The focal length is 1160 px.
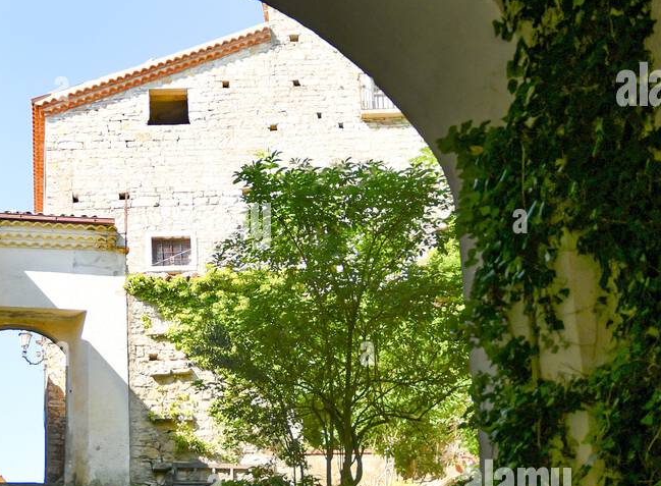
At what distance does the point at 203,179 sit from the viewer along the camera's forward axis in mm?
19818

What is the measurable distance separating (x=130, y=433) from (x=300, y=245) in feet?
25.4

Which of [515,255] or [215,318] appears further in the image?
[215,318]

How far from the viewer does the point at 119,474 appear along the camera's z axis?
17442 mm

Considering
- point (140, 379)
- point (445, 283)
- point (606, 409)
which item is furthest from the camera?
point (140, 379)

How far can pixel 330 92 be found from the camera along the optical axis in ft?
68.1

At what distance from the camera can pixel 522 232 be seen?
4.98 m

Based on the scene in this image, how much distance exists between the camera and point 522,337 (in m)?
5.00

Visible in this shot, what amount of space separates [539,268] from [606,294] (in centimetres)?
30

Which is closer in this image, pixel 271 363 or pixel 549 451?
pixel 549 451

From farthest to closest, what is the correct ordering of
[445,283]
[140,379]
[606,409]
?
[140,379]
[445,283]
[606,409]

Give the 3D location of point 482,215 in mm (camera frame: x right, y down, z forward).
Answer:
(669, -121, 5260)

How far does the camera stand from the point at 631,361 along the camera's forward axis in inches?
175

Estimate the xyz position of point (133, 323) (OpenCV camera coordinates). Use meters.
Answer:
(-3.15, 1.29, 18.46)

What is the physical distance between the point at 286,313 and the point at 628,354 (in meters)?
6.77

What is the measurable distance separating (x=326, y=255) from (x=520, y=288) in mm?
6064

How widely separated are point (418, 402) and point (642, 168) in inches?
273

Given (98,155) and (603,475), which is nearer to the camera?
(603,475)

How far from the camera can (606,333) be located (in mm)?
4716

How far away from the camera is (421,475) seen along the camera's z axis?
14831 millimetres

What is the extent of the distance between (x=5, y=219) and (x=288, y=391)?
26.6 feet

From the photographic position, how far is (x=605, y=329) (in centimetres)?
472

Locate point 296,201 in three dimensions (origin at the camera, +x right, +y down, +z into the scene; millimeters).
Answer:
(-327, -400, 11199)
